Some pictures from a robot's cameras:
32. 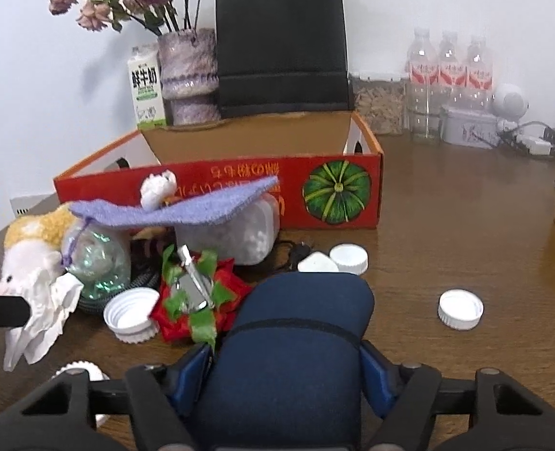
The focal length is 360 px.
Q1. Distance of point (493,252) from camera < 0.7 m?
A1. yep

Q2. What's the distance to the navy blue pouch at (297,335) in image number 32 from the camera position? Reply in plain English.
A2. I'd say 0.124 m.

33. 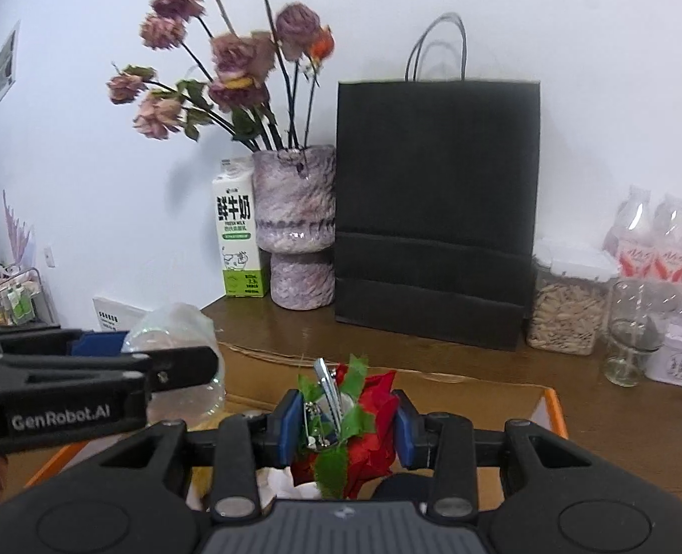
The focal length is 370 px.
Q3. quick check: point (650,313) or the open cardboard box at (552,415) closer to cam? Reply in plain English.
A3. The open cardboard box at (552,415), I think.

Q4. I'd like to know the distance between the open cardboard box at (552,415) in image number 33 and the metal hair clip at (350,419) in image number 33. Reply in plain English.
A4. The distance is about 0.189 m.

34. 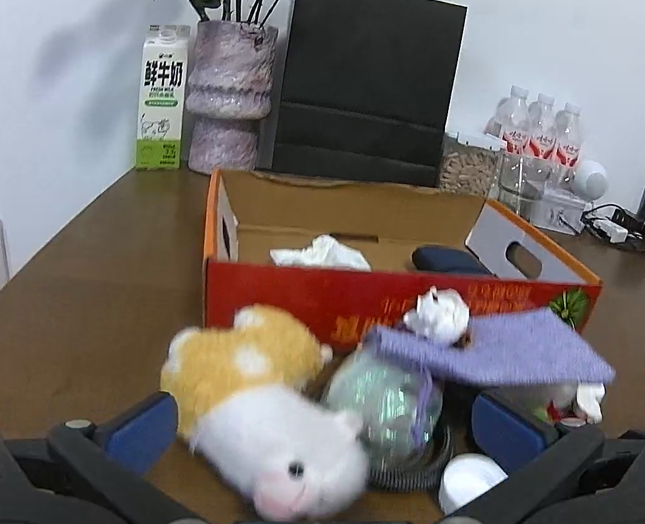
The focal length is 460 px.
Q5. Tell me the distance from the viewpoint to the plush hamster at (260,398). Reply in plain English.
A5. The plush hamster at (260,398) sits about 0.207 m away.

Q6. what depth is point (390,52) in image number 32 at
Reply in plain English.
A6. Point (390,52) in image number 32 sits about 0.680 m away.

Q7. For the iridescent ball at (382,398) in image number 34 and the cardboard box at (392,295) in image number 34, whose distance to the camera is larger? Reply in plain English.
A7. The cardboard box is the more distant one.

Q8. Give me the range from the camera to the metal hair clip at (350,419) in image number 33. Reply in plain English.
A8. Maybe 0.117 m.

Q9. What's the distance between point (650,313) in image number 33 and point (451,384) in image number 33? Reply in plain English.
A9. 0.311 m or so.

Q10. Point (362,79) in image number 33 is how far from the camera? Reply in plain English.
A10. Looks like 0.510 m.

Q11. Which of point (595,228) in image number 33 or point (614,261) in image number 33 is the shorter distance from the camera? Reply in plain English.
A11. It looks like point (614,261) in image number 33 is nearer.

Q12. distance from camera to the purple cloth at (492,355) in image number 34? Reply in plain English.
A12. It's about 0.247 m away.

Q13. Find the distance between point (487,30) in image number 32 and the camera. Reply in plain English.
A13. Roughly 0.593 m.

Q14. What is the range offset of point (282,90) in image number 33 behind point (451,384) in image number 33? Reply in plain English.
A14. About 0.207 m further away.

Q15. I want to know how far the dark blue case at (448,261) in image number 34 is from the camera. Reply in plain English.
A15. Somewhere near 0.440 m.

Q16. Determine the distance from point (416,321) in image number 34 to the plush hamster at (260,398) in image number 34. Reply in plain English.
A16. 0.118 m or so.

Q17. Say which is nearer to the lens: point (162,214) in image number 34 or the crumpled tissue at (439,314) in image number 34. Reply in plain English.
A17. The crumpled tissue at (439,314) in image number 34, I think.

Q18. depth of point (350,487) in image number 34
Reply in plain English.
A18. Approximately 0.190 m.

